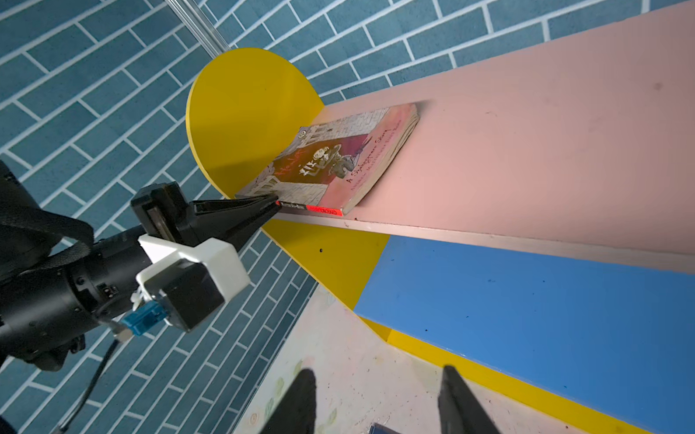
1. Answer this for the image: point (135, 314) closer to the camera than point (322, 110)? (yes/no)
Yes.
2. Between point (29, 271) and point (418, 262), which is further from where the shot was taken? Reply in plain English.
Looking at point (418, 262) and point (29, 271), the one further back is point (418, 262).
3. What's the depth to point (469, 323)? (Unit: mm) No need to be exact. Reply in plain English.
The camera is separated from point (469, 323) by 407 millimeters.
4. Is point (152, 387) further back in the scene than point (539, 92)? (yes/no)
Yes.
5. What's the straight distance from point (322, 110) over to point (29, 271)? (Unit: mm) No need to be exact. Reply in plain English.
The distance separating point (322, 110) and point (29, 271) is roughly 348 millimeters.
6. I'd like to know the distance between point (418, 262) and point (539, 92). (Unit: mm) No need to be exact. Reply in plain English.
The vector from point (418, 262) to point (539, 92) has a length of 348 millimeters.
